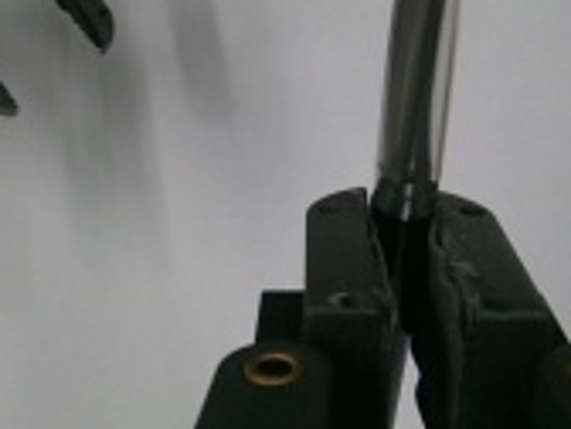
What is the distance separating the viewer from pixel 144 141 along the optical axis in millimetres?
350

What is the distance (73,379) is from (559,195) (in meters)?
0.209

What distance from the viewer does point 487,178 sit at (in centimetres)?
30.4

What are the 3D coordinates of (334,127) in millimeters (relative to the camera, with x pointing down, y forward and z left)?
(-39, 332, -23)

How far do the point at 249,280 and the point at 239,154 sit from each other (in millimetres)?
63

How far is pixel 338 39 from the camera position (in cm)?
35.6

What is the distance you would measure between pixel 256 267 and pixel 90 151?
4.18 inches

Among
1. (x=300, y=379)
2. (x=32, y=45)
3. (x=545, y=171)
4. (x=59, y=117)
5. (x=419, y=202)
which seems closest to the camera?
(x=300, y=379)

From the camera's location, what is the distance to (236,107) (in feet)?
1.144

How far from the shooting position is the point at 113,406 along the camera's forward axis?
29.1 cm

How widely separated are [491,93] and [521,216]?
0.062 m

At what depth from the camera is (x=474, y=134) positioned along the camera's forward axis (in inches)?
12.42

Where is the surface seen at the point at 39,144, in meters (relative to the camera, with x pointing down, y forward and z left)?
(-0.034, 0.361, 0.118)

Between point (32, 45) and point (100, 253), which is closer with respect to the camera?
point (100, 253)

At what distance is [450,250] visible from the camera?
0.091m

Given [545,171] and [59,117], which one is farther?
[59,117]

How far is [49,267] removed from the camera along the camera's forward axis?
32.7cm

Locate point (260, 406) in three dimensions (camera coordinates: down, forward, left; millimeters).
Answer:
(17, 68, 2)

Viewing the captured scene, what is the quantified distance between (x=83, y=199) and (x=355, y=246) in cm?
26.8

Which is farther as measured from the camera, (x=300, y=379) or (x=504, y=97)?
(x=504, y=97)

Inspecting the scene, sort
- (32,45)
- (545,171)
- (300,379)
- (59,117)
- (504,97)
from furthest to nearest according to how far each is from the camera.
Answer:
(32,45) → (59,117) → (504,97) → (545,171) → (300,379)

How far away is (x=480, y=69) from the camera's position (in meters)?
0.331

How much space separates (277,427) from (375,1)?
326mm
